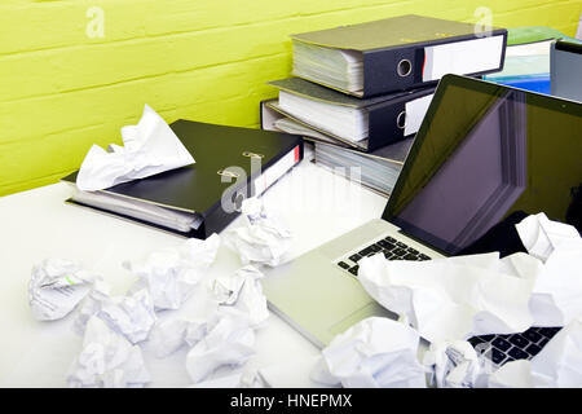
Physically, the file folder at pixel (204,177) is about 0.4 m in length.
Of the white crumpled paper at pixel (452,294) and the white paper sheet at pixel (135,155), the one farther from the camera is the white paper sheet.
